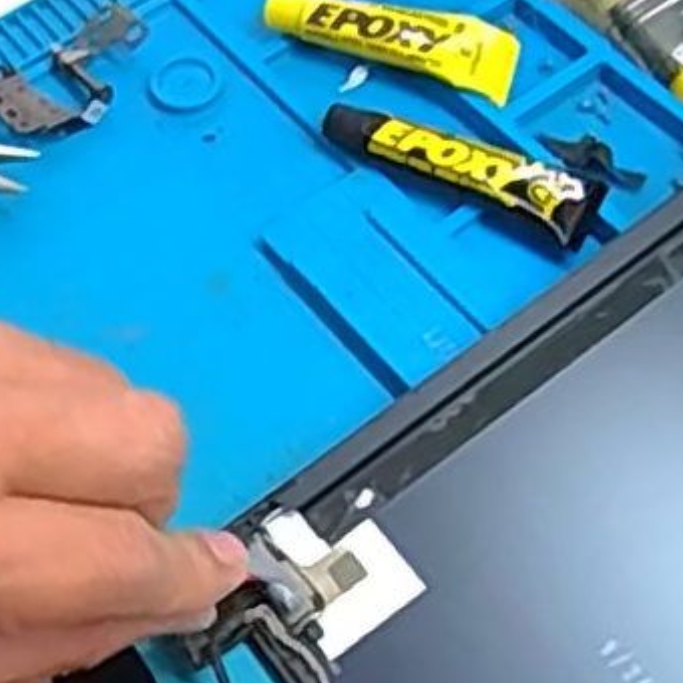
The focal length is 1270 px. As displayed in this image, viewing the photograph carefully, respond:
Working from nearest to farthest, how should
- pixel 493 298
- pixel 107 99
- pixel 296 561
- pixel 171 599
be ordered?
pixel 171 599
pixel 296 561
pixel 493 298
pixel 107 99

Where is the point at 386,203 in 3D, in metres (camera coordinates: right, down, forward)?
(0.014, -0.043, 0.399)

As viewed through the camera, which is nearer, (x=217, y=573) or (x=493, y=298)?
(x=217, y=573)

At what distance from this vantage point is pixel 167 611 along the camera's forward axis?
27.8 cm

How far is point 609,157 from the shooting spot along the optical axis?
409mm

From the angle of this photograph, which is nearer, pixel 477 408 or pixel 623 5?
pixel 477 408

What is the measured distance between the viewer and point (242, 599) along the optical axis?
329 mm

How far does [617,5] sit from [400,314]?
0.139m

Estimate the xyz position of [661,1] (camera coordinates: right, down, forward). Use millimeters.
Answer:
(104, -112, 426)

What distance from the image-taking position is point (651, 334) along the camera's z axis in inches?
14.31

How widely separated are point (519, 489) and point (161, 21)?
0.694 ft

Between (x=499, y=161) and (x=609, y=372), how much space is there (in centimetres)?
7.5

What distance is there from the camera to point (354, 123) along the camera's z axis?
0.404m

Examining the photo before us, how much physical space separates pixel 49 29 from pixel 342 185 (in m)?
0.129

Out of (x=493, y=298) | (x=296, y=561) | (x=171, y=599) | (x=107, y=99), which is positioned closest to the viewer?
(x=171, y=599)

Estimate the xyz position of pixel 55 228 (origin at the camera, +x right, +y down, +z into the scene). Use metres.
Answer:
(-0.091, -0.036, 0.399)

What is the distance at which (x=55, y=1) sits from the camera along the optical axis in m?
0.450

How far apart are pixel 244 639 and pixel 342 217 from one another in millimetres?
136

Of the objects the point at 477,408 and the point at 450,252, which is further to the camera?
the point at 450,252

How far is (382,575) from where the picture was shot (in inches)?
13.22

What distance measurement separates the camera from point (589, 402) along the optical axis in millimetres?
356

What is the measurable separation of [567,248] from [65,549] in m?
0.201

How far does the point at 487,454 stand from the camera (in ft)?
1.146
